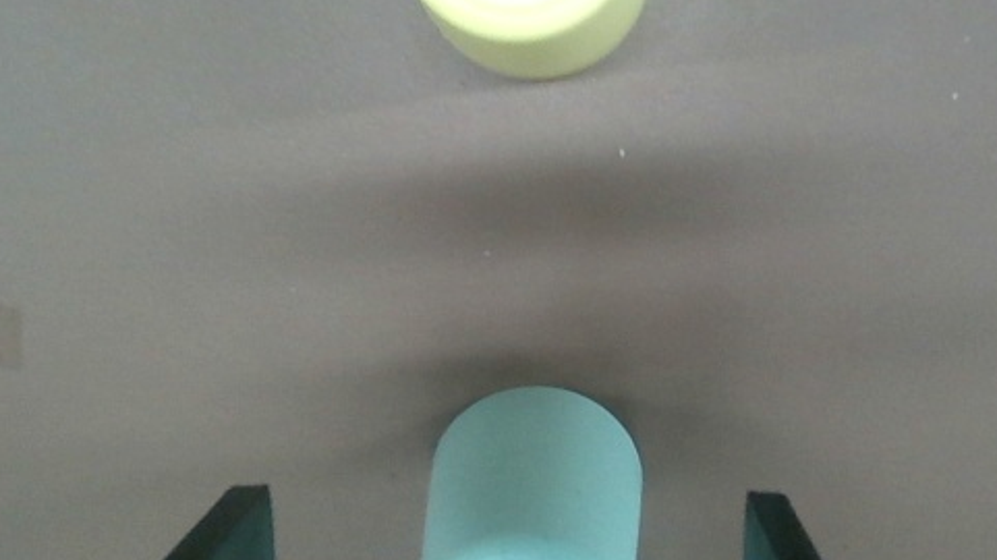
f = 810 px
Before approaching the mint-green cup, the arm must first move 0.2 cm to the right and 2.5 cm down.
In this image, the depth of the mint-green cup is roughly 21.6 cm.
